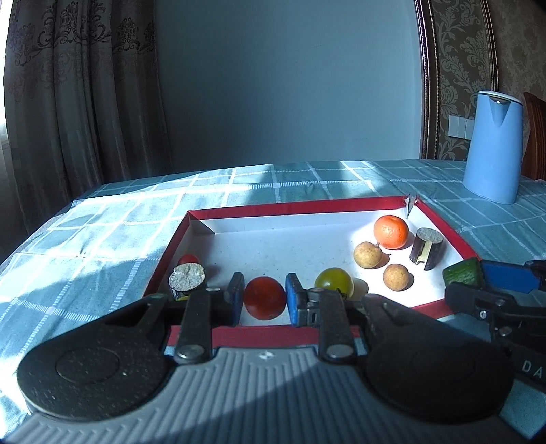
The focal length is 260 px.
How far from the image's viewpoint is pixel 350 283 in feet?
0.66

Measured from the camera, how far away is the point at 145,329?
0.223ft

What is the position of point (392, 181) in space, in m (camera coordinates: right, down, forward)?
(0.262, -0.072, 0.476)

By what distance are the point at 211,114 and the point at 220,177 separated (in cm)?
73.3

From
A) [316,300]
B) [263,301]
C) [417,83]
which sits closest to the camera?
[316,300]

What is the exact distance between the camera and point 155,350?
57mm

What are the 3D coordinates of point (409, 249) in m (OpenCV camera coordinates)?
(0.174, 0.040, 0.273)

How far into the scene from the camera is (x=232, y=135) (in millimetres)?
1173

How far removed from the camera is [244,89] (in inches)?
41.81

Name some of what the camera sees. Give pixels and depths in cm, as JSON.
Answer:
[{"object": "shallow box lid", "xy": [296, 242], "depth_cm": 30.6}, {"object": "smaller red tomato", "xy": [188, 260], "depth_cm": 24.8}, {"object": "glossy green tomato", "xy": [334, 282], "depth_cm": 19.7}, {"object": "dark cut aubergine stub", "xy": [187, 280], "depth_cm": 20.8}]

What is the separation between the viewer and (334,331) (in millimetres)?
70

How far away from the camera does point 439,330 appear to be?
5.9 centimetres

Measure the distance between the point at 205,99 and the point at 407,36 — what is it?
0.99m

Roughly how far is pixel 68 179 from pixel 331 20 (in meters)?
1.22

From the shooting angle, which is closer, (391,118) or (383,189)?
(383,189)

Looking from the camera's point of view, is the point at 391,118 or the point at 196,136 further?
the point at 196,136

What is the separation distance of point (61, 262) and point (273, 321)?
0.32 m

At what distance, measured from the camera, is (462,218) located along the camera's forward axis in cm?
32.1
